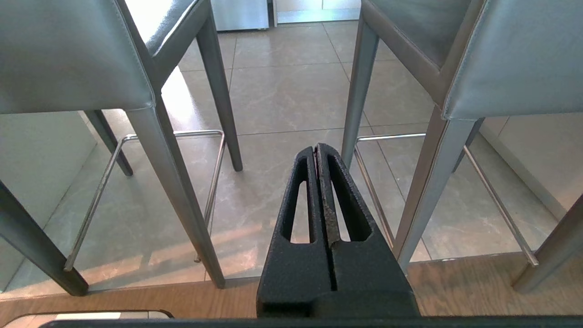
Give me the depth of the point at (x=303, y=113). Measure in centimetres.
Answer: around 132.2 cm
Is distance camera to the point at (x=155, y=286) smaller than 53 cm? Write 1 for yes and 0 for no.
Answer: 0
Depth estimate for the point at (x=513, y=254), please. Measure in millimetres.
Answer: around 808 mm
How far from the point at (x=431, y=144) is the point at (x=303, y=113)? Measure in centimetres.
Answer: around 95.4 cm
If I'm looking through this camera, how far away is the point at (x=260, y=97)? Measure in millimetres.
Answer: around 1426 mm
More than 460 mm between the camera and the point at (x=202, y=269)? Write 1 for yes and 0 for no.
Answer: 1
